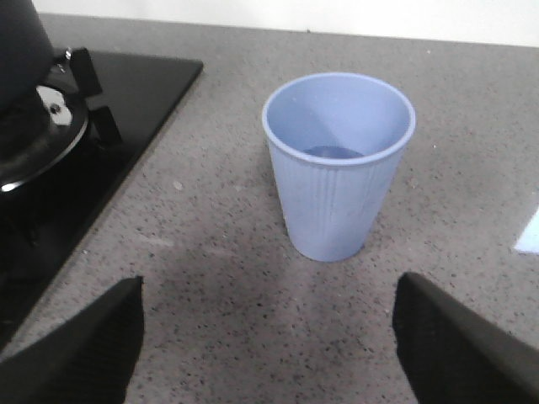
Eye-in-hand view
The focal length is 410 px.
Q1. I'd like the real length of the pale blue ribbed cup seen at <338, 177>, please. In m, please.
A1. 0.113

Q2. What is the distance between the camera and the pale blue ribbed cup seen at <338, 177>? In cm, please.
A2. 20.8

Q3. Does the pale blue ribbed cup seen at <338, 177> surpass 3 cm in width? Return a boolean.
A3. true

